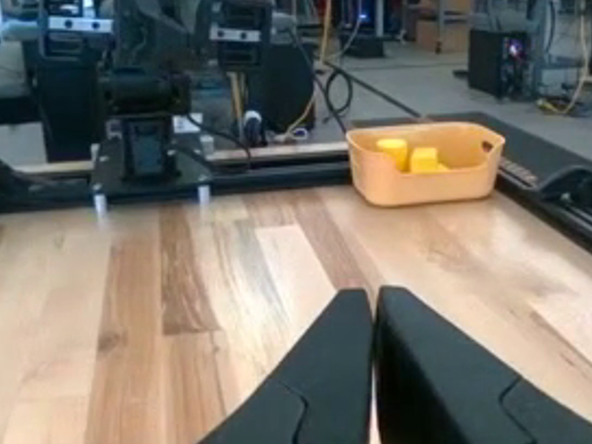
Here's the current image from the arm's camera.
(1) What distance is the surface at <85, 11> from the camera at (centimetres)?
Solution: Estimated at 55.6 cm.
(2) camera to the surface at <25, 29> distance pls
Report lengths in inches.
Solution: 42.3 in.
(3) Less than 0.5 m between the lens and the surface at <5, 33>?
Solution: No
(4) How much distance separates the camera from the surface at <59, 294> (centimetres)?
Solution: Maybe 54.6 cm.
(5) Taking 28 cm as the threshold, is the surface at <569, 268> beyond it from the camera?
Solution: Yes
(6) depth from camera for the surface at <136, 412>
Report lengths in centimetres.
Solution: Somewhere near 40.5 cm.
